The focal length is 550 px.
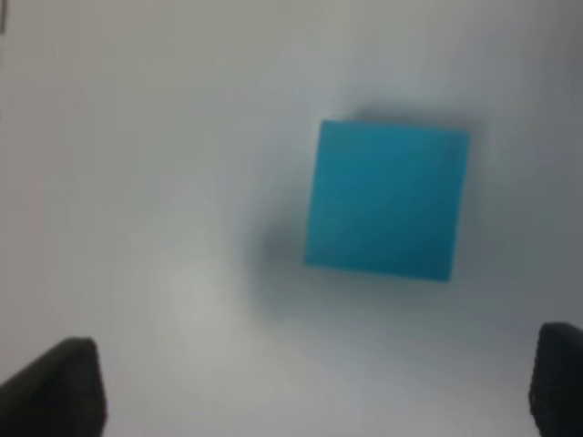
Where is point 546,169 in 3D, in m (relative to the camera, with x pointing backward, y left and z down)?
(-0.186, -0.084, -0.016)

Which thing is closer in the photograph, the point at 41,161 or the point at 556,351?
the point at 556,351

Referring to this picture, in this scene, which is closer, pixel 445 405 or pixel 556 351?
pixel 556 351

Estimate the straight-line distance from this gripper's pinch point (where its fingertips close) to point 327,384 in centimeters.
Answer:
8.0

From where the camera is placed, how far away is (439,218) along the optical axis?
0.149 metres

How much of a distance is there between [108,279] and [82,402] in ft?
0.326

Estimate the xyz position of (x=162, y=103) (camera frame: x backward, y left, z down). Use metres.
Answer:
(-0.201, 0.047, -0.042)

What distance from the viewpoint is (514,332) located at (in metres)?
0.187

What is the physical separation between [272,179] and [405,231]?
62 mm

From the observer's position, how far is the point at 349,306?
194 mm

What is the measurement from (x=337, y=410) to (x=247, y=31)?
137 mm

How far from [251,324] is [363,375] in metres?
0.043

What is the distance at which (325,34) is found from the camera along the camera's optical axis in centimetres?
19.4

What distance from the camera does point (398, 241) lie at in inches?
5.91

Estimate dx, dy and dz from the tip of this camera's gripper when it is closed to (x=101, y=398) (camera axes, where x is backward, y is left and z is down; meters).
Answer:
(0.000, 0.044, 0.009)

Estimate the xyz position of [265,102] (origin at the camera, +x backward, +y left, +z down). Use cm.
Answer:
(-19.7, 1.0, -4.1)

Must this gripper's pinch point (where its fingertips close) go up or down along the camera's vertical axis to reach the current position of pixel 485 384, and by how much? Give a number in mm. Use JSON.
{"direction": "down", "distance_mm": 26}

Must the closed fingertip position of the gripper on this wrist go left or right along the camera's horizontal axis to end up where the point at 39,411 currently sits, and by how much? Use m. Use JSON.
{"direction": "left", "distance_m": 0.045}

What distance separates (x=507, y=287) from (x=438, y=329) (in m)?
0.027

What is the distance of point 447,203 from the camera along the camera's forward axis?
5.86 inches

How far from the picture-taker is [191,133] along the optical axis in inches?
7.87

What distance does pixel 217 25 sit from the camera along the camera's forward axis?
19.8 centimetres

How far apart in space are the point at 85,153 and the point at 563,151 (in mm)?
166

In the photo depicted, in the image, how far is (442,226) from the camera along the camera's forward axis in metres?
0.149

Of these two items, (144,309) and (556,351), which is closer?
(556,351)
